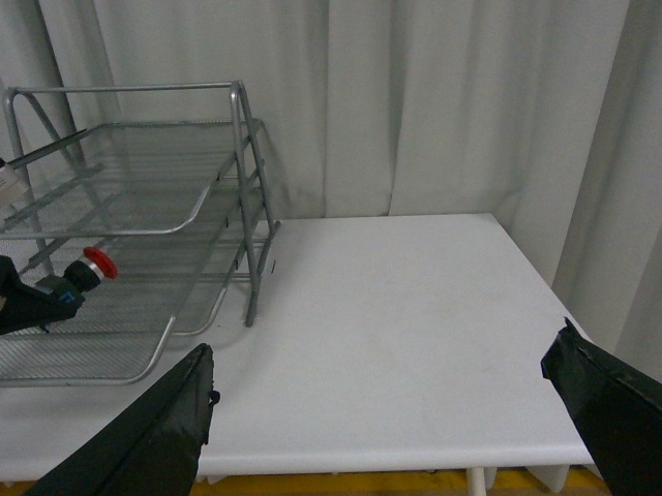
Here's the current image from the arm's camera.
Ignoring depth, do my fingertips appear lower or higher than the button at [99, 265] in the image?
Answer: In the image, the fingertips appear lower than the button at [99, 265].
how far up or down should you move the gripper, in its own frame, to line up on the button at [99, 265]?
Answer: You'd move 12.5 cm down.
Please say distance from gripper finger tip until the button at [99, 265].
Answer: Around 34.6 cm, I'd say.
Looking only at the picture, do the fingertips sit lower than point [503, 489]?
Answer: No.
